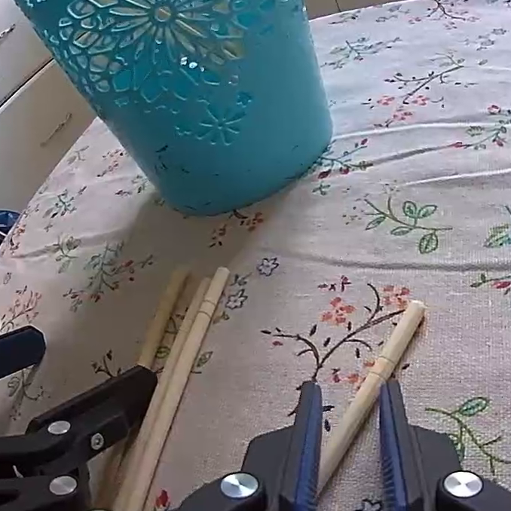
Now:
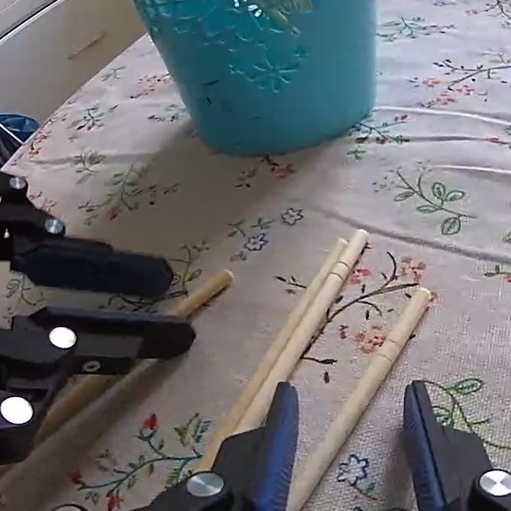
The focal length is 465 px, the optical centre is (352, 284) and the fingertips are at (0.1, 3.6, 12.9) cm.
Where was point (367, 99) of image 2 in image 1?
[323, 132]
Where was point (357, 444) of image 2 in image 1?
[368, 487]
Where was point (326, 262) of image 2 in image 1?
[308, 307]
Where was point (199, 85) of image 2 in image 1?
[152, 153]
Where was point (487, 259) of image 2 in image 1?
[471, 270]
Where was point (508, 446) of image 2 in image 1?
out of view
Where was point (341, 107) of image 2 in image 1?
[297, 145]
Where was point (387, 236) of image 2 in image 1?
[365, 267]
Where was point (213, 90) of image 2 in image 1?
[166, 156]
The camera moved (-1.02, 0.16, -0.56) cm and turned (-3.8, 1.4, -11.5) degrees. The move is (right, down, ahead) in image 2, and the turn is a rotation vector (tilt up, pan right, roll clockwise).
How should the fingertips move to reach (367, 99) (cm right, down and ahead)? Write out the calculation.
Same point in image 1: (323, 132)
Lens distortion: large, but it mostly cancels out here
Corrected for the turn = (323, 132) rotated by (3.8, -1.4, 11.5) degrees = (346, 93)
Parallax in x = 346 - 367 = -21 px
Pixels from centre = 346 - 352 = -6 px
Depth = (focal length * move right - pixels from centre * move ahead) / parallax = (465 * (-1.02) - (-6) * (-0.56)) / (-21) = (-474.3 - 3.36) / (-21) = -477.66 / (-21) = 22.7 cm
Right of the camera: about 0.8 cm
Down from the camera: about -9.6 cm
Offset = (right, down, depth) - fingertips = (0.8, -9.6, 22.7) - (0.1, 3.6, 12.9) = (0.7, -13.2, 9.8) cm
Would closing now pinch that exact spot? no
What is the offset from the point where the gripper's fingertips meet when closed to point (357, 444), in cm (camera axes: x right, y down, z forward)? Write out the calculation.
Same point in image 1: (368, 487)
Lens distortion: large, but it mostly cancels out here
Corrected for the turn = (368, 487) rotated by (3.8, -1.4, 11.5) degrees = (320, 450)
Parallax in x = 320 - 357 = -37 px
Pixels from centre = 320 - 352 = -32 px
Depth = (focal length * move right - pixels from centre * move ahead) / parallax = (465 * (-1.02) - (-32) * (-0.56)) / (-37) = (-474.3 - 17.92) / (-37) = -492.22 / (-37) = 13.3 cm
Right of the camera: about 0.2 cm
Down from the camera: about 4.8 cm
Offset = (right, down, depth) - fingertips = (0.2, 4.8, 13.3) - (0.1, 3.6, 12.9) = (0.1, 1.2, 0.4) cm
Would closing now pinch that exact spot? maybe
